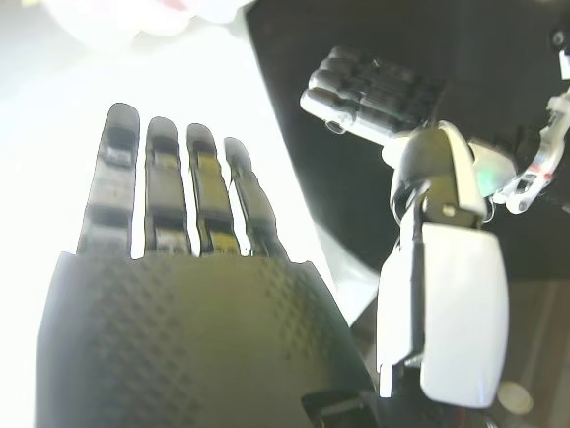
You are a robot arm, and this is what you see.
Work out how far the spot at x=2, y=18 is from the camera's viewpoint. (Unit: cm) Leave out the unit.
25.5
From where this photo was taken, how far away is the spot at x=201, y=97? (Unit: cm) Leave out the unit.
38.4
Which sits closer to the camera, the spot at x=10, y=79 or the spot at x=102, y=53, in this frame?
spot at x=10, y=79
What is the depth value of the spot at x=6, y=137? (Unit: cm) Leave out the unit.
27.3
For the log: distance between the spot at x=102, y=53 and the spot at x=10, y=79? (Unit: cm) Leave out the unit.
8.6
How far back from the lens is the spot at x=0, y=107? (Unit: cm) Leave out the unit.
26.6
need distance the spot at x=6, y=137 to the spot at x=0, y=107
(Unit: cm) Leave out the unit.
2.7
